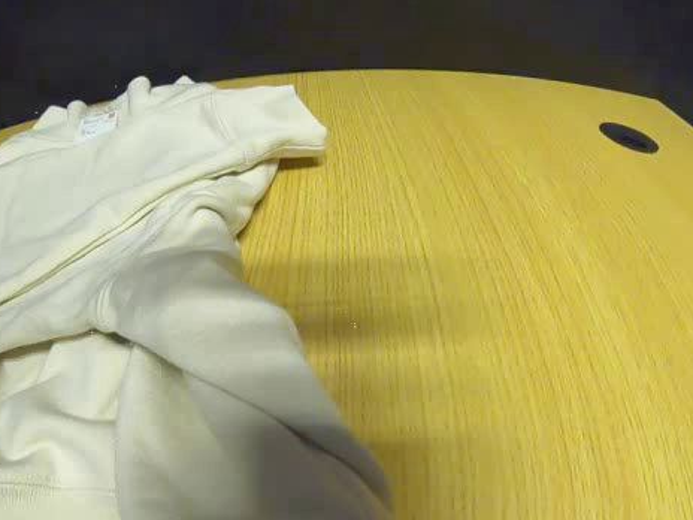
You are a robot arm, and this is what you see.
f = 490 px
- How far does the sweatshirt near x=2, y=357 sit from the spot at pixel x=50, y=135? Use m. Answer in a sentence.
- The actual distance between the spot at pixel x=50, y=135 and the sweatshirt near x=2, y=357 is close to 0.297 m.
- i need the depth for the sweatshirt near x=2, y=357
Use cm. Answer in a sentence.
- From the viewpoint of this photo, the sweatshirt near x=2, y=357 is 17.8 cm away.
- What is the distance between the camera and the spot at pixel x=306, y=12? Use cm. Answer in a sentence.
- The camera sees the spot at pixel x=306, y=12 at a depth of 39.2 cm.
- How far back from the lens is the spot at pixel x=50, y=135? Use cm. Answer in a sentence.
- From where the picture was taken, the spot at pixel x=50, y=135 is about 37.6 cm away.
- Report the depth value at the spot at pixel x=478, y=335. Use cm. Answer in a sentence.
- The spot at pixel x=478, y=335 has a depth from the camera of 20.9 cm.
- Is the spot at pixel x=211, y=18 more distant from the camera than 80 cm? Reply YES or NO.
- NO
